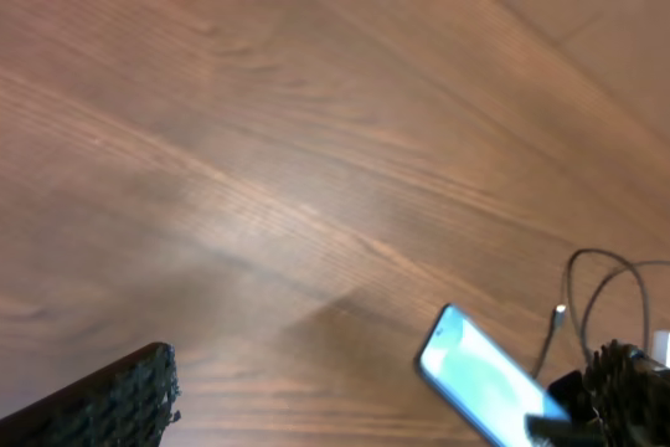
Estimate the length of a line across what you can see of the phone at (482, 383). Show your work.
Actual span ≈ 8.7 cm
Edges: (430, 332), (525, 425)
Span in pixels = √((525 - 430)² + (425 - 332)²) = 133 px
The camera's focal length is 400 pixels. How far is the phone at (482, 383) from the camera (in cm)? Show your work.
Depth = focal length × actual span / span in pixels = 400 × 8.7 / 133 = 26.2 cm
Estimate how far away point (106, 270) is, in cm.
33.4
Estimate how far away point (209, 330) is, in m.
0.365
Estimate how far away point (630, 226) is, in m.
0.636
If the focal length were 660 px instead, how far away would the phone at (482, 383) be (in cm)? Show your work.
Depth = focal length × actual span / span in pixels = 660 × 8.7 / 133 = 43.2 cm
